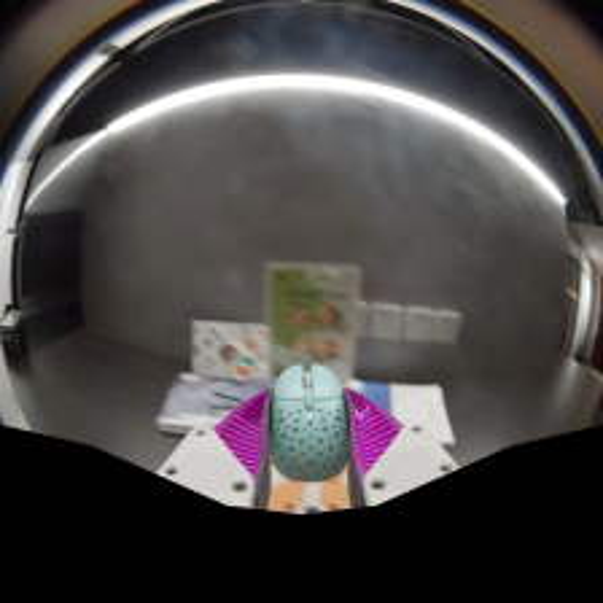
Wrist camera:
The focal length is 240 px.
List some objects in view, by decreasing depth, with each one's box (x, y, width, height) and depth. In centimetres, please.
white wall socket: [353, 302, 18, 34]; 61.8 cm
white wall socket: [371, 304, 35, 35]; 61.6 cm
white wall socket: [404, 307, 32, 35]; 61.2 cm
white wall socket: [433, 310, 30, 35]; 60.1 cm
green book: [267, 261, 94, 124]; 55.0 cm
blue and white booklet: [350, 380, 105, 64]; 47.9 cm

